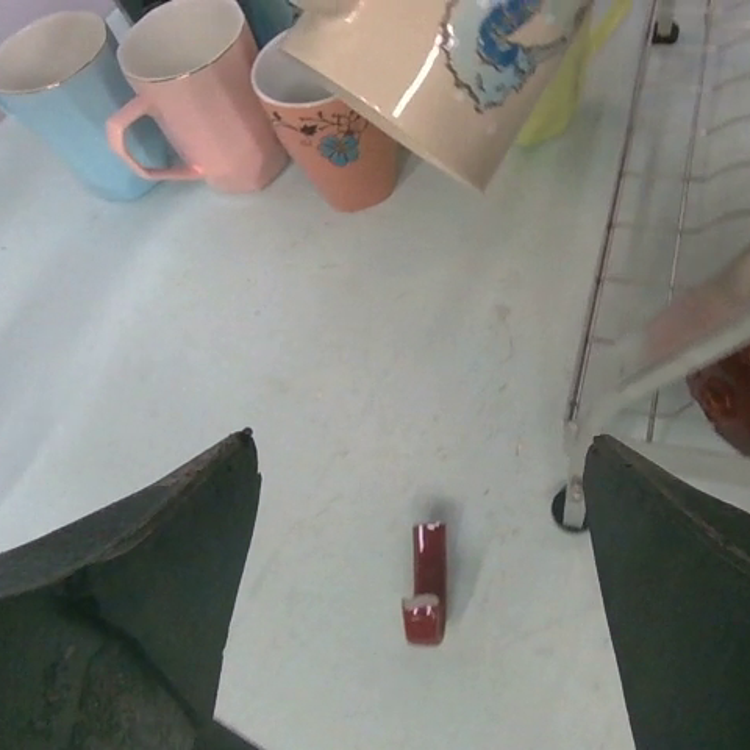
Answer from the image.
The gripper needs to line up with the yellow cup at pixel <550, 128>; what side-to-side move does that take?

right by 8.8 centimetres

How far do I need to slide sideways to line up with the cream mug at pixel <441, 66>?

right by 0.7 centimetres

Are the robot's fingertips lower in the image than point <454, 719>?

no

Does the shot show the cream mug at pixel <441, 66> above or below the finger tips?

above

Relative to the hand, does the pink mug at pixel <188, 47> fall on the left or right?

left

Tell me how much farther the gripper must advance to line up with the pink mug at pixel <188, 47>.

35.0 centimetres

